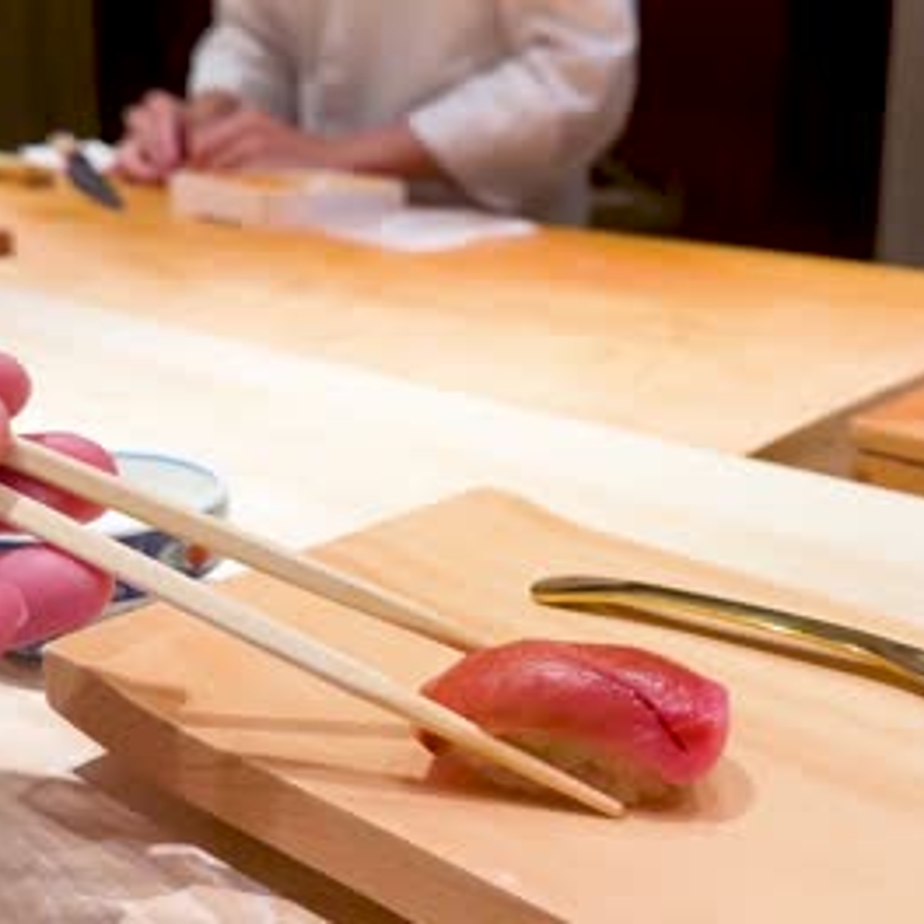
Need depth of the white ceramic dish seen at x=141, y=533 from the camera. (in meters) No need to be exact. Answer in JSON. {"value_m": 0.58}
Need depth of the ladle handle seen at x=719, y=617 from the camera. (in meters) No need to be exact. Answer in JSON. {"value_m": 0.54}
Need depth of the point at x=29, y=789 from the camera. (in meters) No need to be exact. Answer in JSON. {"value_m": 0.50}
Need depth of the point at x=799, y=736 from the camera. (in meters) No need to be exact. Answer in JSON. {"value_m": 0.50}
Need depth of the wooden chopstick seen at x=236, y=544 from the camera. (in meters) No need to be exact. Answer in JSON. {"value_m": 0.48}
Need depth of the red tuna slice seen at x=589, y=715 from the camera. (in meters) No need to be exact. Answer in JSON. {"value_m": 0.47}
